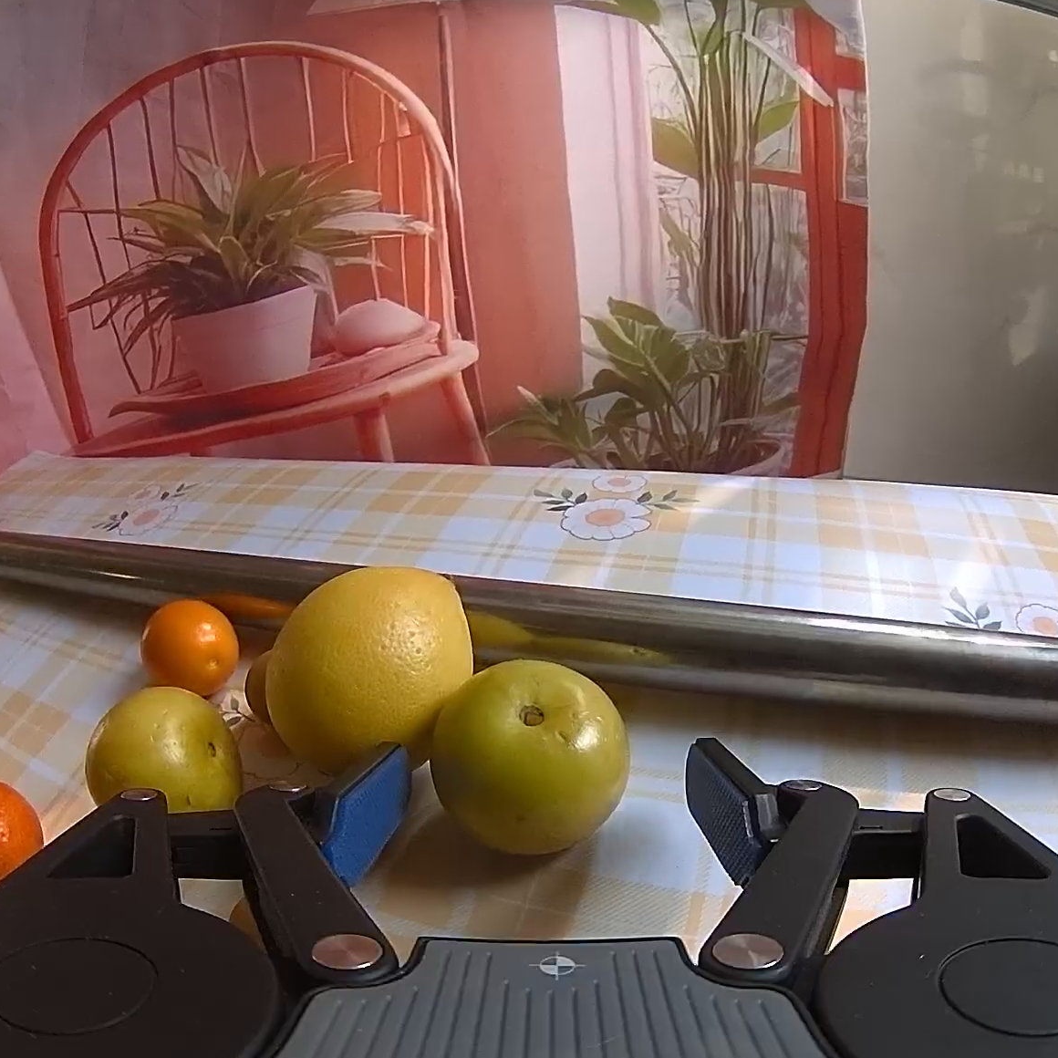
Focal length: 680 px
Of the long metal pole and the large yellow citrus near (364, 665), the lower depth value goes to the large yellow citrus.
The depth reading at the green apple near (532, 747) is 6 in.
